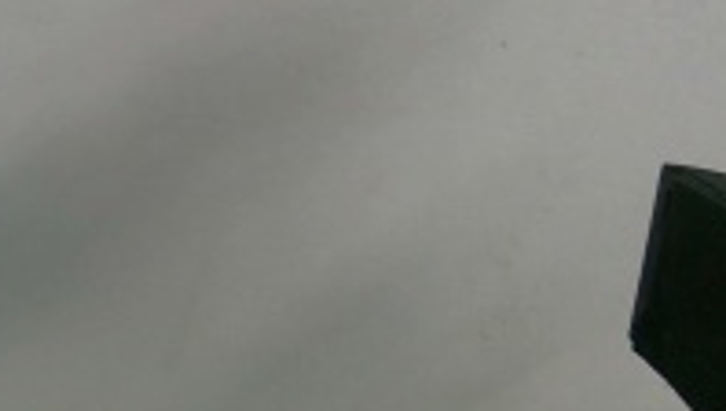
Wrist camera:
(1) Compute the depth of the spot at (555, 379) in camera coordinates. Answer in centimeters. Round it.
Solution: approximately 23 centimetres
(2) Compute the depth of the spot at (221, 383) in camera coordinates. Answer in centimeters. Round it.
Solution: approximately 20 centimetres
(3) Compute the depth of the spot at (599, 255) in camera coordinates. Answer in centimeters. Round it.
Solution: approximately 22 centimetres
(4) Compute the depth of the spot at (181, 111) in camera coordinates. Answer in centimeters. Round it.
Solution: approximately 17 centimetres
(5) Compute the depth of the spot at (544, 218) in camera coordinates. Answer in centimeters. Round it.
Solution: approximately 21 centimetres
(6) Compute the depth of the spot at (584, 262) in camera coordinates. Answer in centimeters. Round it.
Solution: approximately 22 centimetres
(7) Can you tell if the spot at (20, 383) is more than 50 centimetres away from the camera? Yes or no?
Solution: no
